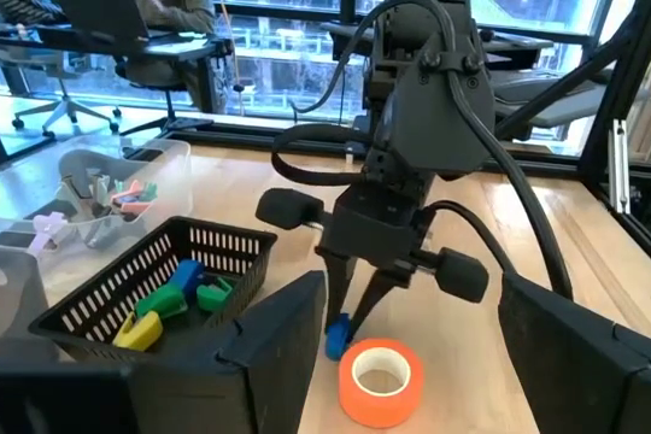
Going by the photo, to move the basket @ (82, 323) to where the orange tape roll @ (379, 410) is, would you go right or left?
right
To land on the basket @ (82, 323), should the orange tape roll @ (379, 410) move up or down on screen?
up
